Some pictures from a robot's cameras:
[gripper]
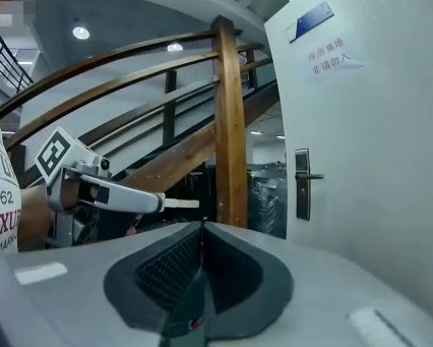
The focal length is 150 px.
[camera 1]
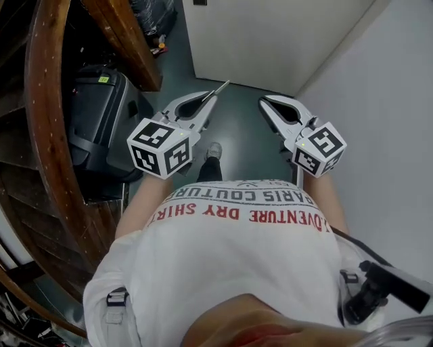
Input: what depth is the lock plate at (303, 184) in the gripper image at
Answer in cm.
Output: 70.0 centimeters
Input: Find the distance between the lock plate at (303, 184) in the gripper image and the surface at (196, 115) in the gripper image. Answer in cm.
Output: 198.9 centimeters
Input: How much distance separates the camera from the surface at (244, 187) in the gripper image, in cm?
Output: 103.6 centimeters
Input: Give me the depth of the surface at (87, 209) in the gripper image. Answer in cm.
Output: 16.2 centimeters
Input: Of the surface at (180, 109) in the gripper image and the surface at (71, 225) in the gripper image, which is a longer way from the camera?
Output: the surface at (180, 109) in the gripper image
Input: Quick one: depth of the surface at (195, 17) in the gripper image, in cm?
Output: 88.5 centimeters
